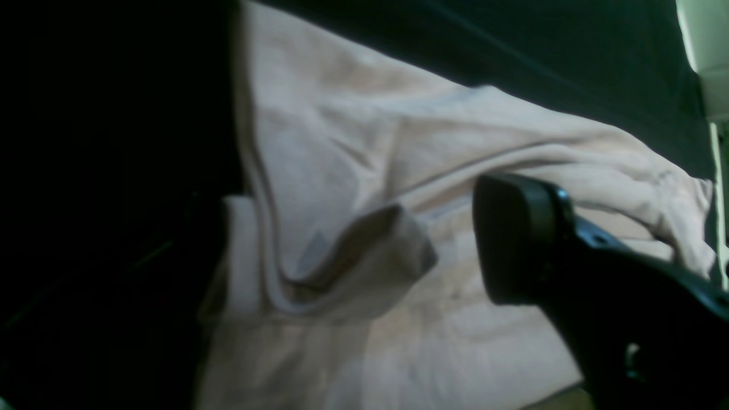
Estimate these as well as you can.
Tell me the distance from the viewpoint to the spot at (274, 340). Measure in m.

0.102 metres

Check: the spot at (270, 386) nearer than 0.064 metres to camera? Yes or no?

no

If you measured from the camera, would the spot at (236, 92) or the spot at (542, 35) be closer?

the spot at (236, 92)

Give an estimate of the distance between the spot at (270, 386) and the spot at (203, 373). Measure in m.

0.021 metres

